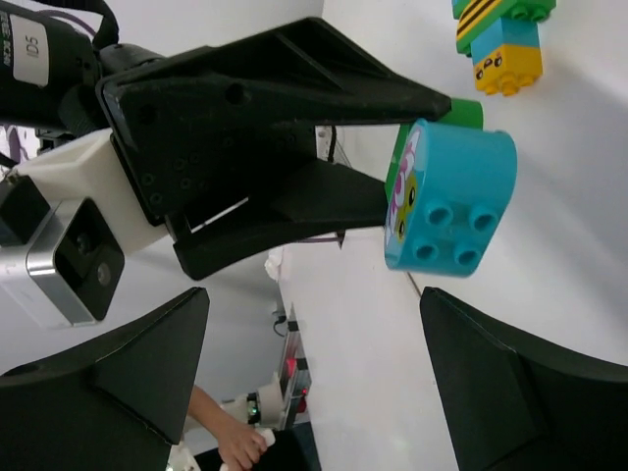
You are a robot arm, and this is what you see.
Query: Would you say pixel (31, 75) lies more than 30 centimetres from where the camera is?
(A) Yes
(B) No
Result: (B) No
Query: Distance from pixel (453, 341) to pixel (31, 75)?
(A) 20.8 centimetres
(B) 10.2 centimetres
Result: (A) 20.8 centimetres
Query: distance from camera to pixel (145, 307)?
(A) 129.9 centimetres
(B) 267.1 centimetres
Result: (A) 129.9 centimetres
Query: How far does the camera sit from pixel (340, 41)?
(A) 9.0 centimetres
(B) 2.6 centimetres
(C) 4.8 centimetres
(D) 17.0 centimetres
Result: (D) 17.0 centimetres
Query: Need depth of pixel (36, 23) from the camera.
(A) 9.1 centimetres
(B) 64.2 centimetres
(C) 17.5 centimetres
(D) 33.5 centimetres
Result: (C) 17.5 centimetres
